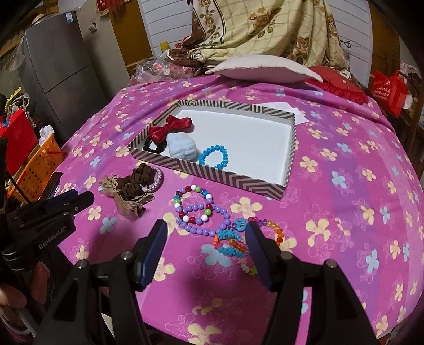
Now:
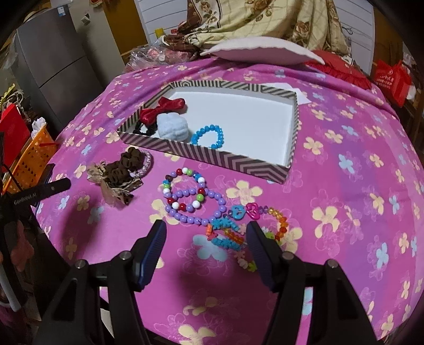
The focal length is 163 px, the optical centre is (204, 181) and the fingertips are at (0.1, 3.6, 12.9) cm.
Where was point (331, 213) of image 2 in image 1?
[322, 224]
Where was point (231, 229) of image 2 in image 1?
[234, 239]
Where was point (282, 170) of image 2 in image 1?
[279, 189]
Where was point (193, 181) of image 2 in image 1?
[201, 197]
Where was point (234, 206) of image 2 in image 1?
[237, 220]
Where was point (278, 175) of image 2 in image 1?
[276, 192]
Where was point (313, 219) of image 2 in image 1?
[306, 230]
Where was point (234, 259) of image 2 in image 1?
[238, 264]
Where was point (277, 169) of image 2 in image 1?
[275, 188]
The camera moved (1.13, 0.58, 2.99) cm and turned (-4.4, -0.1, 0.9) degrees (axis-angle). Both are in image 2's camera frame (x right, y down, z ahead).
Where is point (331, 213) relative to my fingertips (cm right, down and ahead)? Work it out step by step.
In image 1: (322, 224)
Lens distortion: large, but it has little effect on this depth
Without the rotation = (322, 224) rotated by (4.4, 0.1, -0.9) degrees = (321, 209)
Shift in x = 321 - 331 = -10 px
Pixels from centre = 321 - 204 = 117 px
Depth = (focal length * move right - pixels from centre * move ahead) / shift = (163 * 1.13 - 117 * 2.99) / (-10) = (184.19 - 349.83) / (-10) = -165.64 / (-10) = 16.6 cm
Right of the camera: about 17.0 cm
Down from the camera: about 4.2 cm
Offset = (right, down, depth) - fingertips = (17.0, 4.2, 16.6) - (0.1, 3.6, 12.9) = (16.9, 0.6, 3.7) cm
Between the fingers? no
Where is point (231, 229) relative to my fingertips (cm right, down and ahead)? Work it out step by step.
In image 1: (234, 239)
Lens distortion: small
Without the rotation = (234, 239) rotated by (4.4, 0.1, -0.9) degrees = (234, 225)
Shift in y = 225 - 229 = -4 px, too small to triangulate
Estimated depth: about 17.7 cm
Right of the camera: about 3.0 cm
Down from the camera: about 5.4 cm
Offset = (right, down, depth) - fingertips = (3.0, 5.4, 17.7) - (0.1, 3.6, 12.9) = (2.9, 1.8, 4.8) cm
Between the fingers? no
